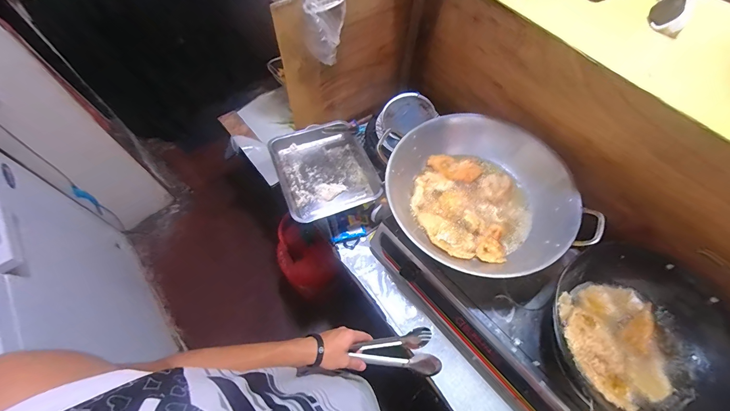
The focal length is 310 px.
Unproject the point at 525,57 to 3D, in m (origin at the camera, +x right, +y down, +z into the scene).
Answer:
(0.401, -0.370, 0.779)

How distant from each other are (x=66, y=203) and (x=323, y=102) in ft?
3.449

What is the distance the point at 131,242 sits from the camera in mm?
1594

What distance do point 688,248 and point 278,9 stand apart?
104.5 centimetres

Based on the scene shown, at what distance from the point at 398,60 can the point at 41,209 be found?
134.2 centimetres

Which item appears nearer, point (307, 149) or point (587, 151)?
point (587, 151)

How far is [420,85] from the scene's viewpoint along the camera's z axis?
1.038m

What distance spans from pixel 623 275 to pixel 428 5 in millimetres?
813

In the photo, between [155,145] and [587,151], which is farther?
[155,145]

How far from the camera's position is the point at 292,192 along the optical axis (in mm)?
855

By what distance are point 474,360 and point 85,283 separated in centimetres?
146.9

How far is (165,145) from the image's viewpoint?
75.94 inches

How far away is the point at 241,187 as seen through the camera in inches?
72.14

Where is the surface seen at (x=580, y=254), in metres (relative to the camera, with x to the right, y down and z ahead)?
(0.447, 0.101, 0.645)

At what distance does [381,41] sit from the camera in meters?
0.916

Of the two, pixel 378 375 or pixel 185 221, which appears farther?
pixel 185 221

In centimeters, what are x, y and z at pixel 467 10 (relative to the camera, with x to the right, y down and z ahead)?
(26.3, -49.9, 79.7)

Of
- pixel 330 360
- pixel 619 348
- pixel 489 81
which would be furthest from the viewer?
pixel 489 81

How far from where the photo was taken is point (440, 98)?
101.7cm

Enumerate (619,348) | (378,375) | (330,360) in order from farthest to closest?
(378,375) → (619,348) → (330,360)

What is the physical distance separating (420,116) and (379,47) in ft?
0.791

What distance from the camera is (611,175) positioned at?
0.757 meters

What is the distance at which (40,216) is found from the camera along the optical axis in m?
1.103
